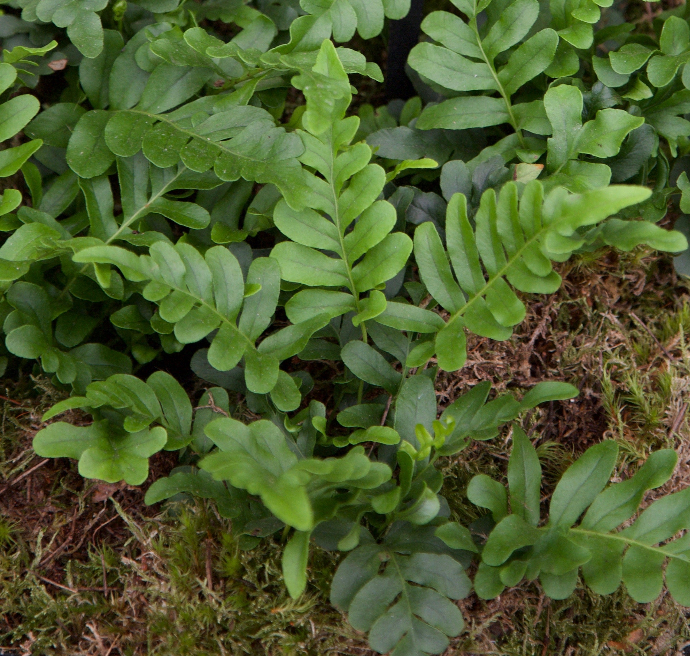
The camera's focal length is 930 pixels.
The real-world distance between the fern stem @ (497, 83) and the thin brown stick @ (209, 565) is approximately 25 cm.
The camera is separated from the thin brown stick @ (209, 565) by 39 cm.
